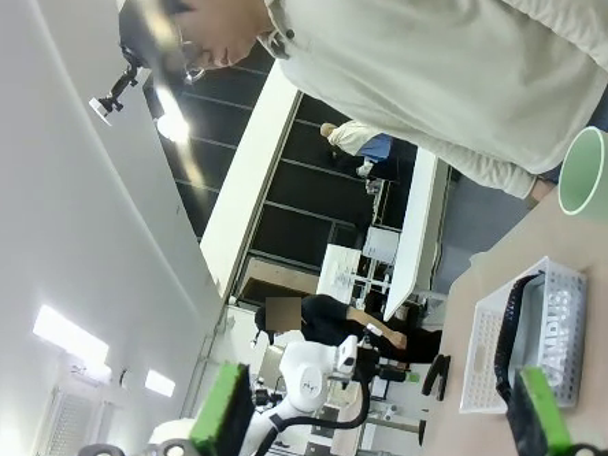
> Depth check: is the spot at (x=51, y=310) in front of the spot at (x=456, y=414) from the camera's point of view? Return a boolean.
False
